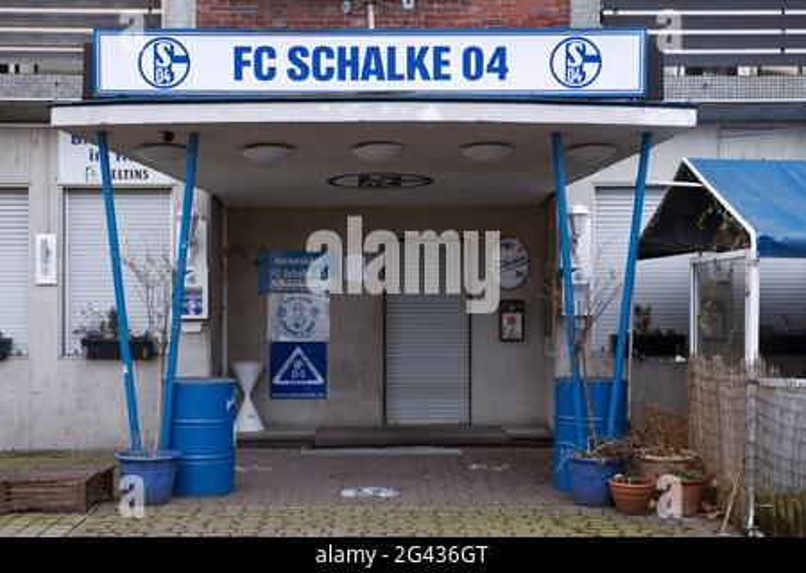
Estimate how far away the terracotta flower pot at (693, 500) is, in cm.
829.7
